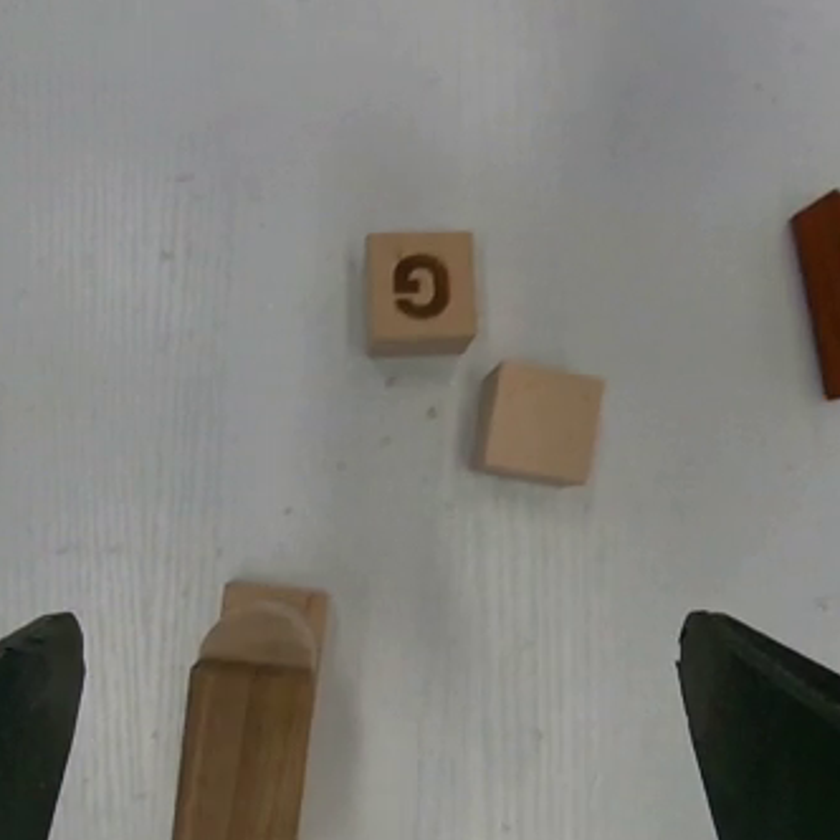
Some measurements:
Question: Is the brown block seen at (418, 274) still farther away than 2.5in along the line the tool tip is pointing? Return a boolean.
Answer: True

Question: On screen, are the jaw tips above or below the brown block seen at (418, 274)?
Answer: Below

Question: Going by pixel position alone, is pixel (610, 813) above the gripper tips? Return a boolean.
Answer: False

